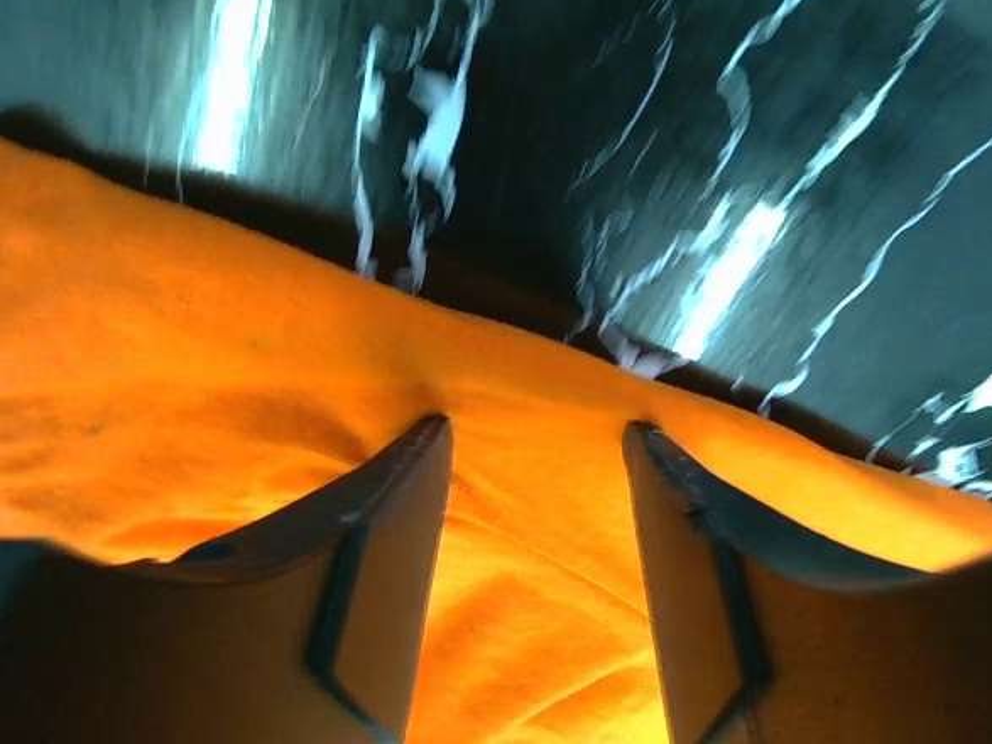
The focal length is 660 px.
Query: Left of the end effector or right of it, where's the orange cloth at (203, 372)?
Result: Left
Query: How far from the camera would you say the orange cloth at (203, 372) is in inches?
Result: Approx. 5.1in
